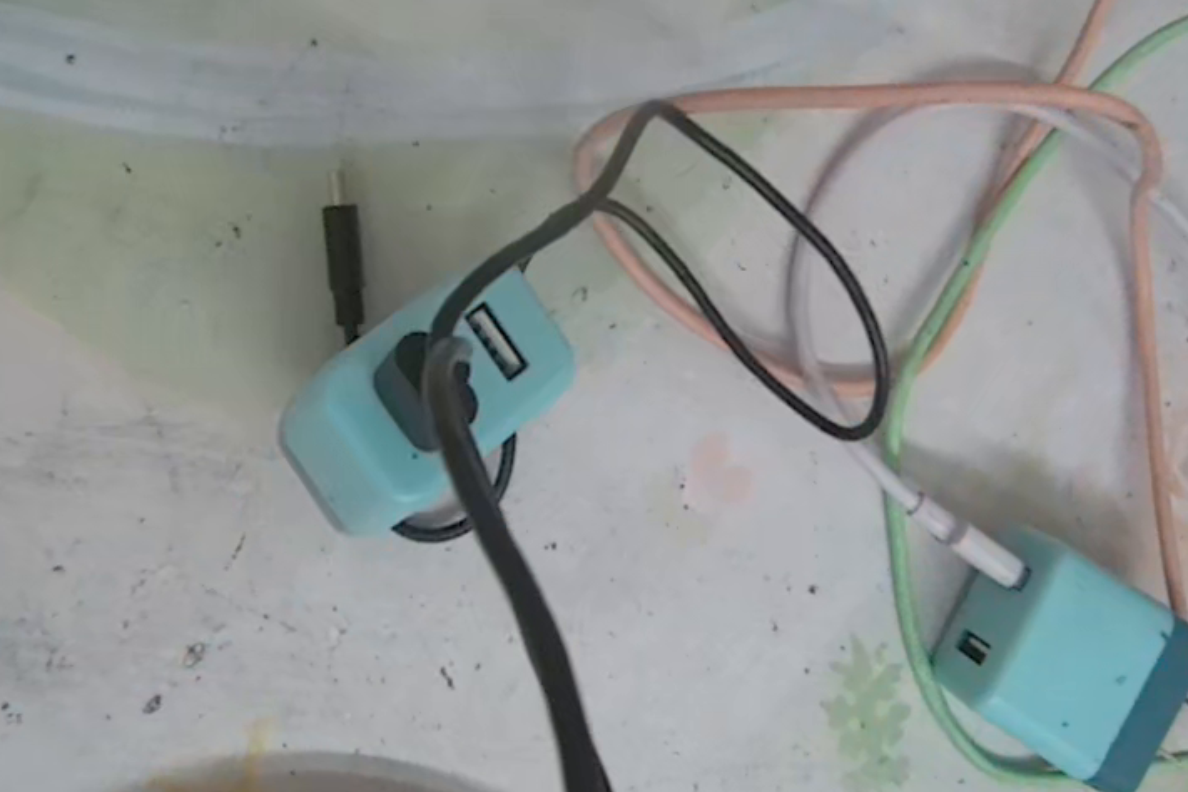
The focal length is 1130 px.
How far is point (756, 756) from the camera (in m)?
0.26
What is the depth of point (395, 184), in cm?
23.7
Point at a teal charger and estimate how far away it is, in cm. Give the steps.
Pixel: (1065, 654)
Edge pixels: (1018, 739), (1119, 580)
Apparent span = sqrt((1119 - 1018)**2 + (739 - 580)**2) = 188 px
Real span ~ 3.9 cm
Depth = focal length * real span / apparent span = 1130 * 3.9 / 188 = 23.4 cm
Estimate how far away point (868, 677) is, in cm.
26.3
